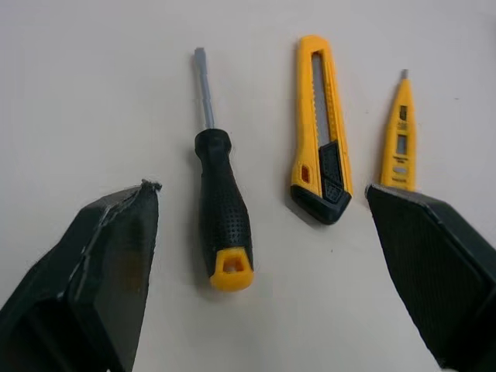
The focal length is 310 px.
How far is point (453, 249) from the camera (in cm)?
6.1
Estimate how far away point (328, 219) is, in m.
0.165
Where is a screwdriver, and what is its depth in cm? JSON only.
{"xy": [225, 221], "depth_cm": 14.2}
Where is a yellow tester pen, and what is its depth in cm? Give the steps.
Location: (398, 162)
Edge pixels: (387, 129), (415, 130)
Apparent size = √((415 - 387)² + (130 - 129)²) = 28 px
True size ≈ 1.8 cm
Depth = focal length × true size / apparent size = 310 × 1.8 / 28 = 19.9 cm
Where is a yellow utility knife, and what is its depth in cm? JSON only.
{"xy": [321, 176], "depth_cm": 17.0}
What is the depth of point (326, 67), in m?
0.206
